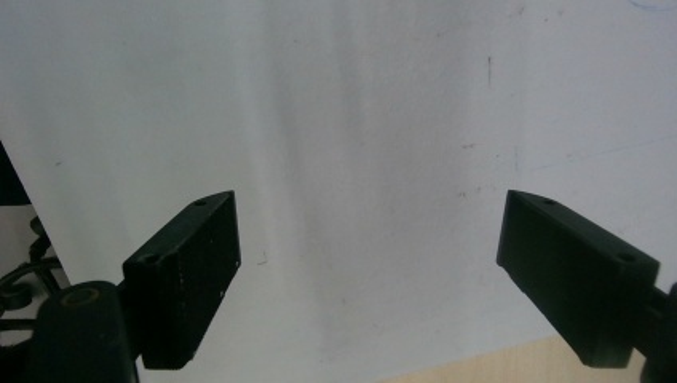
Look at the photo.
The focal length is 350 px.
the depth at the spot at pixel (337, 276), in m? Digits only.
0.197

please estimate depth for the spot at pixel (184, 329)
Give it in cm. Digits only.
7.0

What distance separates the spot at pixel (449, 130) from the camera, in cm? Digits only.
18.1

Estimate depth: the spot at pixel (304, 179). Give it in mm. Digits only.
179

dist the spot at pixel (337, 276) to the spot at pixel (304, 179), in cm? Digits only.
6.0

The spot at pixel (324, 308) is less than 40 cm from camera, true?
yes

